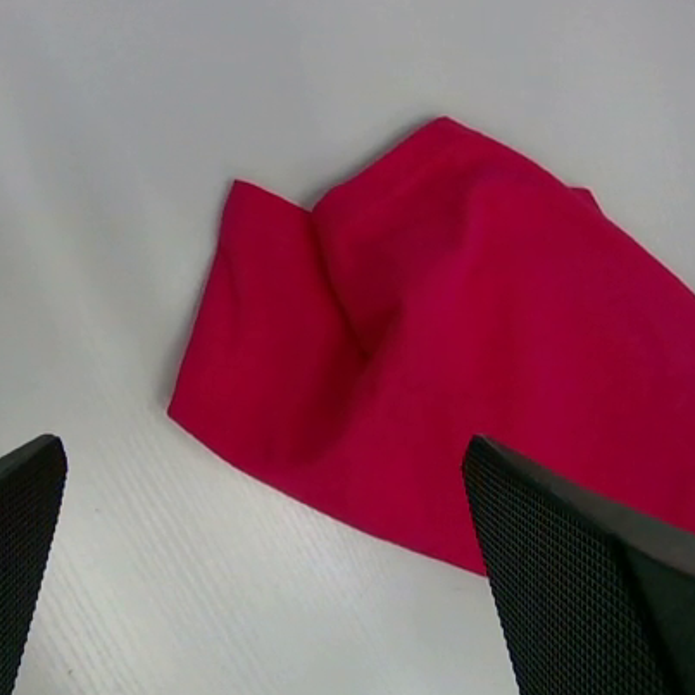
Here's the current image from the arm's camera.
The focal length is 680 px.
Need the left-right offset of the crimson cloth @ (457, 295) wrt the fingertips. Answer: right 0.096 m
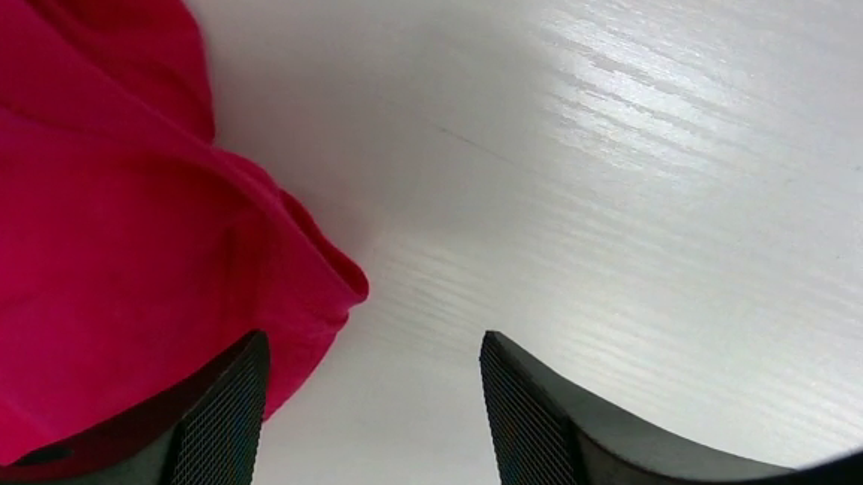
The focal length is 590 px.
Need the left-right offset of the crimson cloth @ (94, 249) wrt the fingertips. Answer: left 0.075 m
